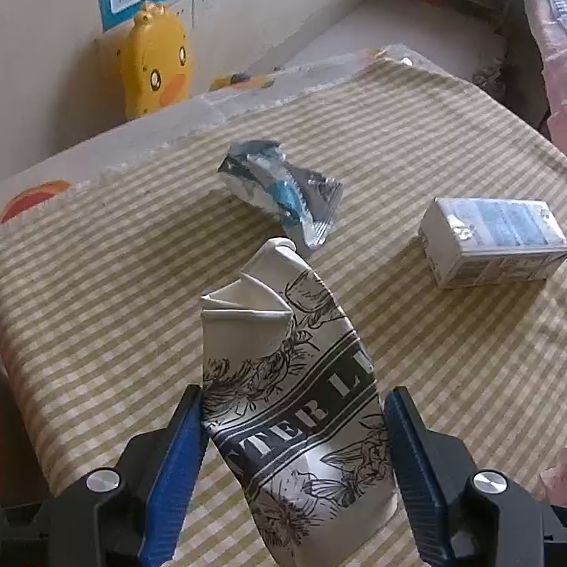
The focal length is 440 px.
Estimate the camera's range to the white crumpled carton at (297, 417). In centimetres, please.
10.9 centimeters
